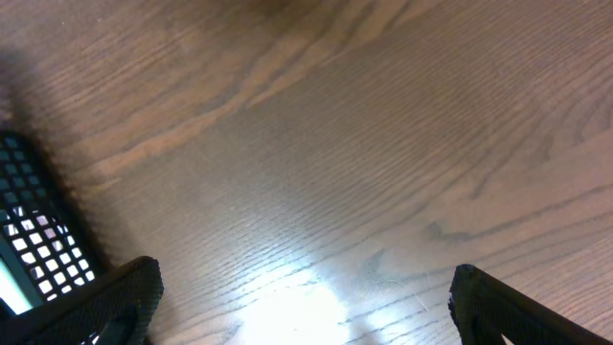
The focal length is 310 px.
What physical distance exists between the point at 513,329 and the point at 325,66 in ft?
0.83

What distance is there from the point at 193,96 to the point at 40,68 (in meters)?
0.14

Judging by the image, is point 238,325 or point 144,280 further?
point 238,325

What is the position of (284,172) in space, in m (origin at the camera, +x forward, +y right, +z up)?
(0.294, -0.018, -0.001)

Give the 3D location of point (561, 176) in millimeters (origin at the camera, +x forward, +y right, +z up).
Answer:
(297, 249, -6)

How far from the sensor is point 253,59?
28.4 centimetres

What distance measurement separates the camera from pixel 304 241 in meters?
0.30

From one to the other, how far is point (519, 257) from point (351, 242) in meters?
0.17

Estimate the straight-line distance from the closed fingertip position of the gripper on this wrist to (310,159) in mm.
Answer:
204

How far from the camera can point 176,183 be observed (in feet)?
0.97

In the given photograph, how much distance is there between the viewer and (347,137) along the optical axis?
291mm

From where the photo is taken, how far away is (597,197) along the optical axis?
299mm

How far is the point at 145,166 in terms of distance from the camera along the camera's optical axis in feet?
0.96

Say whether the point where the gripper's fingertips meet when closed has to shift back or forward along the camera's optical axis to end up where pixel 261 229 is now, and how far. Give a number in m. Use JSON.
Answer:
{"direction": "forward", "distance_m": 0.204}

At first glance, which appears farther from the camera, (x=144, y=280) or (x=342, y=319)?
(x=342, y=319)

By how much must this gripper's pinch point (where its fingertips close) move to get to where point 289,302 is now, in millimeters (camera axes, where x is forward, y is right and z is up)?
(212, -14, -95)

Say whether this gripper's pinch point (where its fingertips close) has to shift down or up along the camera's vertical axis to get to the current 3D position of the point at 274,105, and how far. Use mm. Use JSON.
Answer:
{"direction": "up", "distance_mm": 95}

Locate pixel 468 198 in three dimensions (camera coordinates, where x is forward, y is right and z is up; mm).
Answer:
(298, 159, -27)

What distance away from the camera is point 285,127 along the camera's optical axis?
290mm

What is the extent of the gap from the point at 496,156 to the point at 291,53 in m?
0.22

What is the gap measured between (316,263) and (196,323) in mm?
134

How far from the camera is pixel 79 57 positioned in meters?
0.28

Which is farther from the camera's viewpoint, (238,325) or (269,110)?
(238,325)

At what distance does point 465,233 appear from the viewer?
0.30 m

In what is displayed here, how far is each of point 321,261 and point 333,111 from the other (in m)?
0.14
